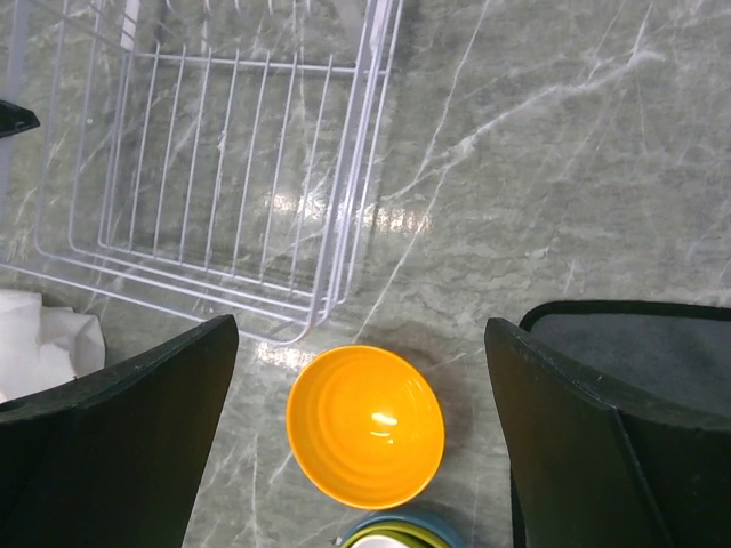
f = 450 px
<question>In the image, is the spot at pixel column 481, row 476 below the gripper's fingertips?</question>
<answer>Yes.</answer>
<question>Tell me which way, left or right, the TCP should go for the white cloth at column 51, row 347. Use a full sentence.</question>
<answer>With the gripper as reference, the white cloth at column 51, row 347 sits to the left.</answer>
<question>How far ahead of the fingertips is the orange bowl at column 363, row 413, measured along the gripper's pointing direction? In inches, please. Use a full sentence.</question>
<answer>Counting only the direction the gripper points, the orange bowl at column 363, row 413 is ahead of the jaw tips by 2.7 in.</answer>
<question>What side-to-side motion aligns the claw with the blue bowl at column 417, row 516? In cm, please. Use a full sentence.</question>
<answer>The lateral move that lines the hand up with the blue bowl at column 417, row 516 is 3.9 cm to the right.</answer>
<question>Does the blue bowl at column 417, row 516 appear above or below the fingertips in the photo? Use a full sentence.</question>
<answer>The blue bowl at column 417, row 516 appears below the fingertips in the photo.</answer>
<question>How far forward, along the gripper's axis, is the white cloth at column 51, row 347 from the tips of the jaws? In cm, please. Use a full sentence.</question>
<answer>The approach depth from the fingertips to the white cloth at column 51, row 347 is about 13.9 cm.</answer>
